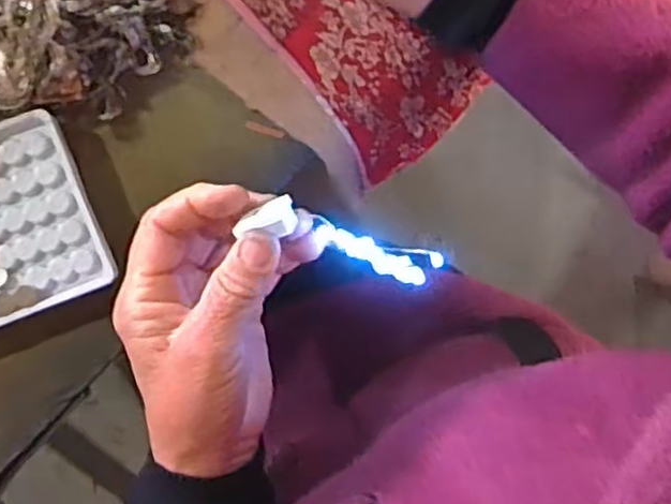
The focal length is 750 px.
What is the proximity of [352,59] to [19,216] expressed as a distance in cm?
19.4

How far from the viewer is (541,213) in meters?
1.232

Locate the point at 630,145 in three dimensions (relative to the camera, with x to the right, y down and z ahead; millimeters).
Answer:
(152, -55, 381)

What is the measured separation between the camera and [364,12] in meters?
0.414

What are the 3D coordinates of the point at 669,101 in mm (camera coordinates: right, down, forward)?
(163, -74, 363)

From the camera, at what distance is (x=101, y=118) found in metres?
0.402

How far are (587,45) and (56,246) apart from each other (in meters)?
0.283

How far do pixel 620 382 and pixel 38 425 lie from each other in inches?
11.81

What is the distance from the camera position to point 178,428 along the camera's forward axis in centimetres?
34.8

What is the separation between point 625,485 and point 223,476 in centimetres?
20.2

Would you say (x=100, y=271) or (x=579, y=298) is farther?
(x=579, y=298)

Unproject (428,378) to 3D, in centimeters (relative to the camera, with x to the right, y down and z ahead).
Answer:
(6.2, 8.4, 50.0)

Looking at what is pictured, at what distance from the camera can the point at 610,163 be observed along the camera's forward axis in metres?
0.397

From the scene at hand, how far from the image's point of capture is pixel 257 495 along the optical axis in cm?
39.5

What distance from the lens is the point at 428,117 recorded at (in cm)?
45.7

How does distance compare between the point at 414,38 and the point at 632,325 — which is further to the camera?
the point at 632,325

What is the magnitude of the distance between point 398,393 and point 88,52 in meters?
0.284

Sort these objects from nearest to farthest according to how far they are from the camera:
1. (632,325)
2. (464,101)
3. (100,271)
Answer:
(100,271), (464,101), (632,325)

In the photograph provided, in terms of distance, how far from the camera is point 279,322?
54.4 centimetres

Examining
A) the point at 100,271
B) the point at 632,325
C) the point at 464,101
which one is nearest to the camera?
the point at 100,271

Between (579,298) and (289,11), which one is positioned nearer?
(289,11)

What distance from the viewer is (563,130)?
15.76 inches
